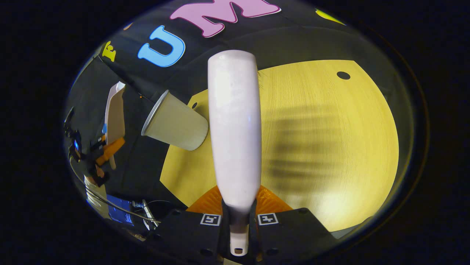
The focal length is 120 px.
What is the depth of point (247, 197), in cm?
8.3
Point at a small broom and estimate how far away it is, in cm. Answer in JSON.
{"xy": [235, 125], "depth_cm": 7.5}
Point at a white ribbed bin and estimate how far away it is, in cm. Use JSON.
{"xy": [176, 125], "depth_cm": 38.0}
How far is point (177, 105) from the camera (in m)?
0.38
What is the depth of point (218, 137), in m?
0.08
